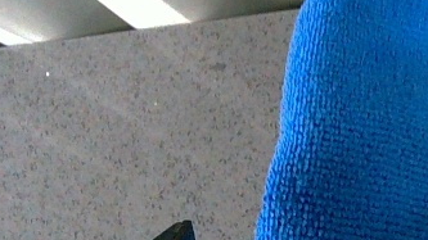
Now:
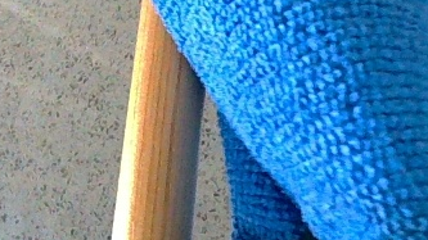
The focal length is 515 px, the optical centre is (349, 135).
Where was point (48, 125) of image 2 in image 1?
[151, 216]
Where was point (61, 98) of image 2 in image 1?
[163, 193]
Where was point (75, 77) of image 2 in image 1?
[175, 176]
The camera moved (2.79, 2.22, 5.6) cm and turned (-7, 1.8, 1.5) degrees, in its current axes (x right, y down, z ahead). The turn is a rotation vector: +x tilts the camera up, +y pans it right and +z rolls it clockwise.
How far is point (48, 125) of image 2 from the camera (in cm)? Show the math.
Match in image 1: (151, 216)
Lens distortion: small
Corrected for the turn = (151, 216) rotated by (7, -1.8, -1.5) degrees = (136, 158)
Shift in x = 136 - 48 = 88 px
Pixels from centre = 136 - 349 = -213 px
Depth = (focal length * move right - pixels from centre * move ahead) / shift = (515 * 2.79 - (-213) * 5.6) / 88 = (1436.85 - (-1192.8)) / 88 = 2629.65 / 88 = 29.9 cm
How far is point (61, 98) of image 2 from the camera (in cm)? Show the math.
Match in image 1: (163, 193)
Lens distortion: small
Corrected for the turn = (163, 193) rotated by (7, -1.8, -1.5) degrees = (147, 135)
Shift in x = 147 - 61 = 86 px
Pixels from centre = 147 - 349 = -202 px
Depth = (focal length * move right - pixels from centre * move ahead) / shift = (515 * 2.79 - (-202) * 5.6) / 86 = (1436.85 - (-1131.2)) / 86 = 2568.05 / 86 = 29.9 cm
